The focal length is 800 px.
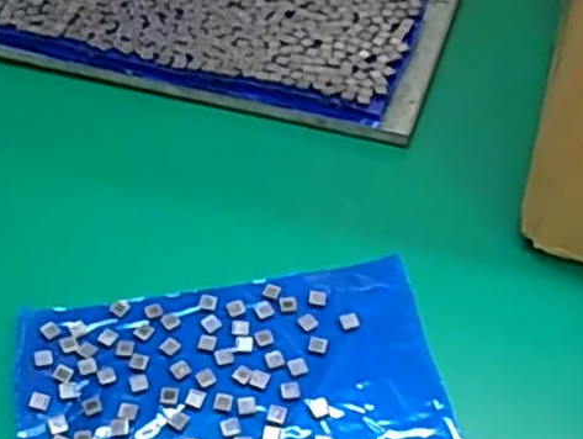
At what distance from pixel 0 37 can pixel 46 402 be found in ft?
0.753

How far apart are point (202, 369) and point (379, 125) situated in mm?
154

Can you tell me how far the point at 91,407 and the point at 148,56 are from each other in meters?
0.199

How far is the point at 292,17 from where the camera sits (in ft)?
1.419

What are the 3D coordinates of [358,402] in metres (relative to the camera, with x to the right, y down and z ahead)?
(0.023, 0.065, 0.283)

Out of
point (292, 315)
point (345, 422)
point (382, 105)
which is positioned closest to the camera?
point (345, 422)

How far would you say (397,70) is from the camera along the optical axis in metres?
0.407

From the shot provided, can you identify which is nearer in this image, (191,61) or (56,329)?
(56,329)

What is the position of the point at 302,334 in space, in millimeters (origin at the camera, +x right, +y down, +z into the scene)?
(4, 44, 302)

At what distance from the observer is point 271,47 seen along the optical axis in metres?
0.414

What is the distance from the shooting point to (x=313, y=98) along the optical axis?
0.388 meters

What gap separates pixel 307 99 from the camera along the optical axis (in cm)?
38.8

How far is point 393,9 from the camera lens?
0.441 m

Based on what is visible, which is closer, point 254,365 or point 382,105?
point 254,365

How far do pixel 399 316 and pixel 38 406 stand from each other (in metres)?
0.138

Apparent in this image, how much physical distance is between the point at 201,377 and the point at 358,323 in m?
0.063

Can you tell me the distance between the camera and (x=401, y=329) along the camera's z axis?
30.3cm

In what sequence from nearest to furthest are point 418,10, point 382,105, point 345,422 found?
point 345,422 → point 382,105 → point 418,10

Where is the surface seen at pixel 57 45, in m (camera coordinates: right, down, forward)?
(-0.123, -0.092, 0.415)

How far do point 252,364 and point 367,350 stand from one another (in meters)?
0.043

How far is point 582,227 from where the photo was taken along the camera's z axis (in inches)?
12.31

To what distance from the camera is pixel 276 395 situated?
283 mm

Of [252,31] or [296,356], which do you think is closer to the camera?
[296,356]
